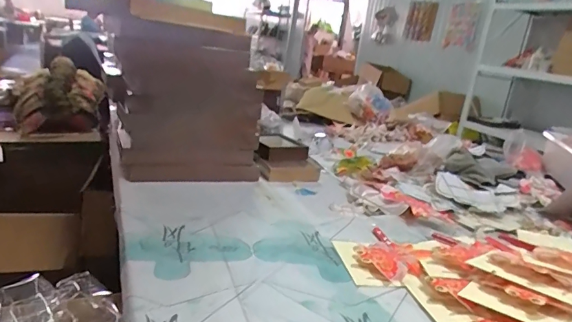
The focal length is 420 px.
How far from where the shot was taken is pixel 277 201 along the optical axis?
1.114m

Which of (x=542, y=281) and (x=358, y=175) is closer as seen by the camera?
(x=542, y=281)

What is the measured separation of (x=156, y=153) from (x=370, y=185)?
616 mm

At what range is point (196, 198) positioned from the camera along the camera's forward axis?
103.1cm

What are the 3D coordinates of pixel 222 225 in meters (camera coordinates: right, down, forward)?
(-0.137, 0.140, 0.914)

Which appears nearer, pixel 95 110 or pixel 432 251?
pixel 432 251

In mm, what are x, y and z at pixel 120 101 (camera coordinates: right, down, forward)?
(-449, -163, 1141)

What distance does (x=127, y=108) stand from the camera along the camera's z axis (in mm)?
1085

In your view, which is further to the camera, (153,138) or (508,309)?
(153,138)

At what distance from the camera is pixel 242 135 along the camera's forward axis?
1231 mm

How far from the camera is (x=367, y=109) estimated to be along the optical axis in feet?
7.653

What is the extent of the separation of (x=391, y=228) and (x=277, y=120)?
867 millimetres

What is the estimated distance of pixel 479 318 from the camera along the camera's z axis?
0.671 m

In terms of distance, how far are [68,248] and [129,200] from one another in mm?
613

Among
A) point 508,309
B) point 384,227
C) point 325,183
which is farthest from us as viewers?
point 325,183

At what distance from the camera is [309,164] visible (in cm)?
131.9

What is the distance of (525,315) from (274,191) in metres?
0.687

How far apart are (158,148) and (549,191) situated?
129.3cm

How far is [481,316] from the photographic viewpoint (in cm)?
68.1

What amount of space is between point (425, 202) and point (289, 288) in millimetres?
598

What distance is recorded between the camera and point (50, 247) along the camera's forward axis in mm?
1418

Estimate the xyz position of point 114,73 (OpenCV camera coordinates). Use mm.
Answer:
(-544, -278, 1331)

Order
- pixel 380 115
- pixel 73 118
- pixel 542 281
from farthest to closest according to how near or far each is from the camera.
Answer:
pixel 380 115
pixel 73 118
pixel 542 281
